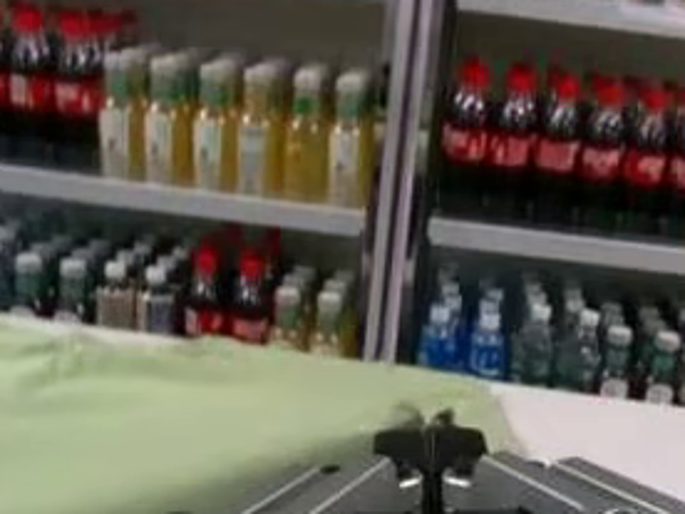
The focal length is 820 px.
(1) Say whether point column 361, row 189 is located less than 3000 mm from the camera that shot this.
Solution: Yes.
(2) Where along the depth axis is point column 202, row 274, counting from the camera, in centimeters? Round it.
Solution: 138
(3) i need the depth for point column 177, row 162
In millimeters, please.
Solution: 1354
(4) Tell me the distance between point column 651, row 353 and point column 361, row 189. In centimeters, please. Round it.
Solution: 55
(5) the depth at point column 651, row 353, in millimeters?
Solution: 1298
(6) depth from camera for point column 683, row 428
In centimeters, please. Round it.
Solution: 45
